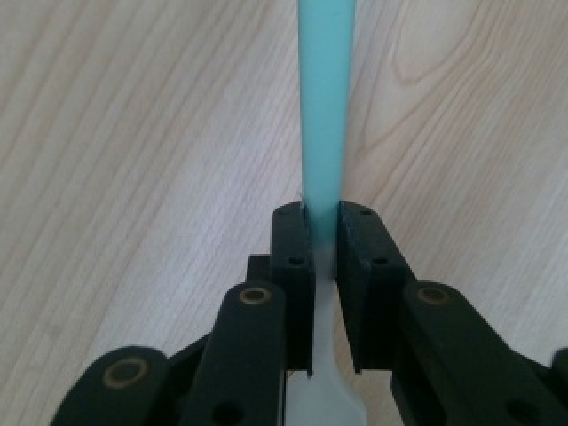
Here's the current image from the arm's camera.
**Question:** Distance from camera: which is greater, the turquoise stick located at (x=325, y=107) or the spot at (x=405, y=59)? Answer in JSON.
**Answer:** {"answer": "spot at (x=405, y=59)"}

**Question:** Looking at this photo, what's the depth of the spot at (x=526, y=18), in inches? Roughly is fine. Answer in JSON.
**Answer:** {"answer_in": 5}

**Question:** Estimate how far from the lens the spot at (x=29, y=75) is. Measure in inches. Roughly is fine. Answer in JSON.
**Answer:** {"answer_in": 6}

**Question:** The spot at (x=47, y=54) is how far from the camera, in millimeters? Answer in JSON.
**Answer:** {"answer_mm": 148}

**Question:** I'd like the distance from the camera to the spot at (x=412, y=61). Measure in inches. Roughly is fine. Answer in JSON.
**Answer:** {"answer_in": 5}

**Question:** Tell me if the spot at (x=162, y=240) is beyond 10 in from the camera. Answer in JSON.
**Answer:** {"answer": false}

